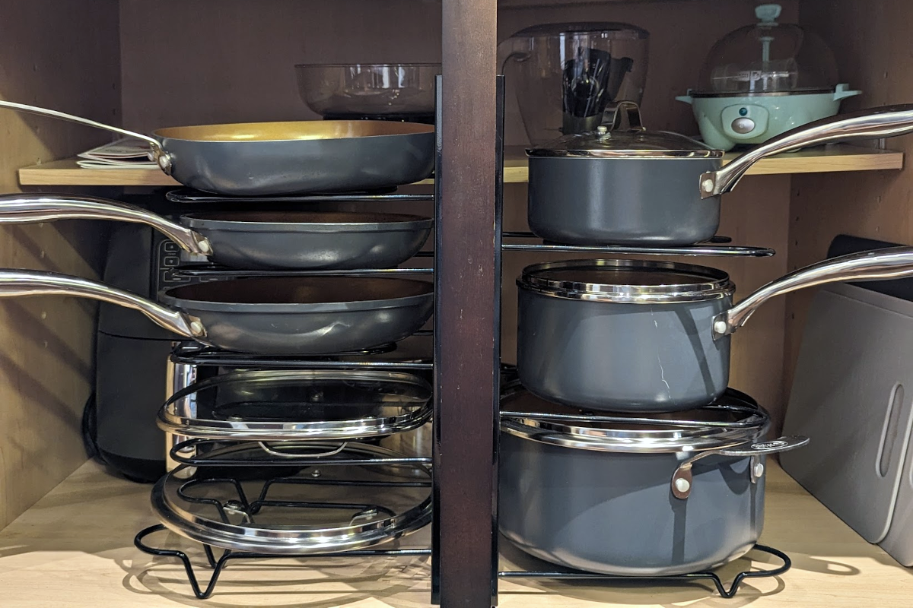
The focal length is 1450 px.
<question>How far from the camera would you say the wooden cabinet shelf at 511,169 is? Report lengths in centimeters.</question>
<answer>~145.1 centimeters</answer>
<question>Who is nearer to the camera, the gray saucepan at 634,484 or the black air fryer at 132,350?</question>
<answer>the gray saucepan</answer>
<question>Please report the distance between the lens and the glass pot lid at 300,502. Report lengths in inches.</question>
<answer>~57.3 inches</answer>
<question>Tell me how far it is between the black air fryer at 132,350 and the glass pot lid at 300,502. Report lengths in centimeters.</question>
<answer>~28.4 centimeters</answer>
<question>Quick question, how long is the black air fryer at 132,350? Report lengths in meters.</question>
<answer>~0.308 meters</answer>
